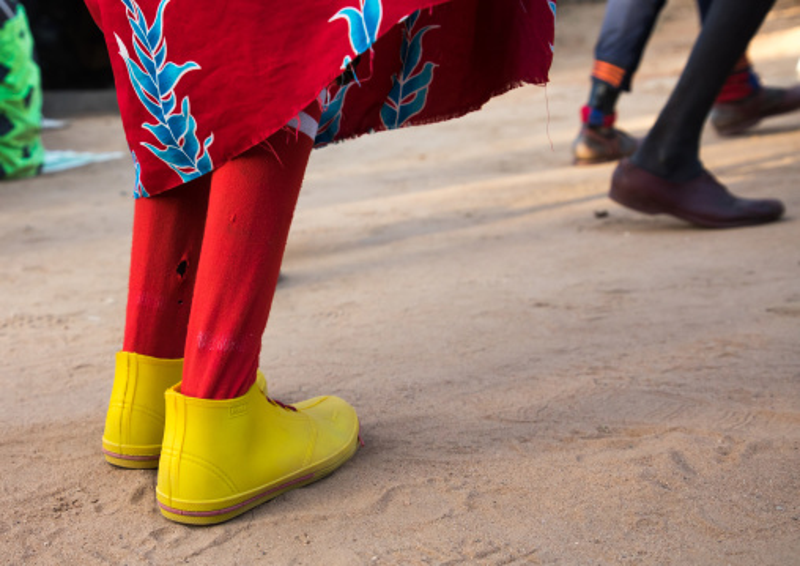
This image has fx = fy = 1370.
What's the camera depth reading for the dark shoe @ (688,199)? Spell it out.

Two hundred thirty-eight centimetres.

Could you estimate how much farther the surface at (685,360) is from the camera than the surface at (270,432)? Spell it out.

Thirty-three centimetres.

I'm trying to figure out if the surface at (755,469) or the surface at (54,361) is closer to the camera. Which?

The surface at (755,469).

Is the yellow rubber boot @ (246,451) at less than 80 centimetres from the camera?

No.

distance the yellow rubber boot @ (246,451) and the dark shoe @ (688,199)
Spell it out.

One hundred twenty-four centimetres.

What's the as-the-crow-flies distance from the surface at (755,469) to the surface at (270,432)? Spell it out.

Fifty-one centimetres.

